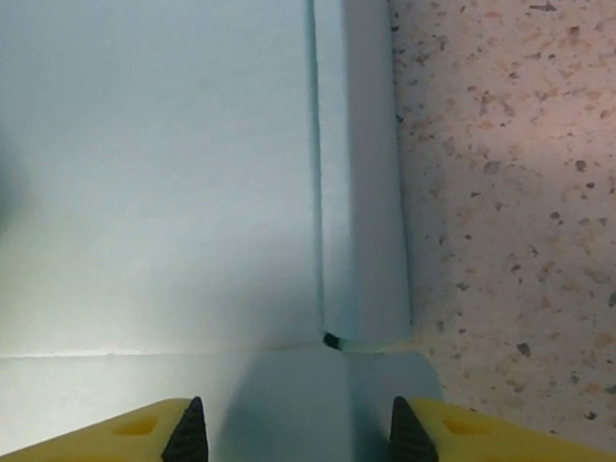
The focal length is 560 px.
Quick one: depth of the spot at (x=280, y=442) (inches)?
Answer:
About 4in.
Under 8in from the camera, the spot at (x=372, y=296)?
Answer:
Yes.
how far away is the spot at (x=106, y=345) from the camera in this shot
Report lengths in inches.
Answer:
About 4in.
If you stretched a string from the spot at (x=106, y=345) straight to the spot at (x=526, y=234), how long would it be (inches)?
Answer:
About 4in.
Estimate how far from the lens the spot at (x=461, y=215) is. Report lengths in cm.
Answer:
About 13cm.
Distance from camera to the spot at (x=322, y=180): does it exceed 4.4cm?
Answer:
Yes.
